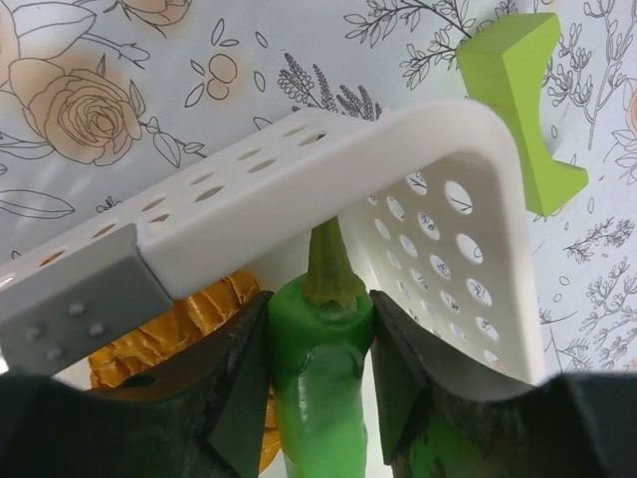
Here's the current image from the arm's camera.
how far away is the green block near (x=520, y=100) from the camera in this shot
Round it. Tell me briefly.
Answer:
Approximately 15 cm.
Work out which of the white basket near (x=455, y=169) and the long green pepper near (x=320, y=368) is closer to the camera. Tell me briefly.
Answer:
Going with the white basket.
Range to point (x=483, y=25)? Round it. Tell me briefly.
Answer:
Estimated at 16 cm.
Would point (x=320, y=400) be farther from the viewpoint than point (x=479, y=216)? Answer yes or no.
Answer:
yes
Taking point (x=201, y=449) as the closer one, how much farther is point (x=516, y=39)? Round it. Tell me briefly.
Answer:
Just about 8 cm.
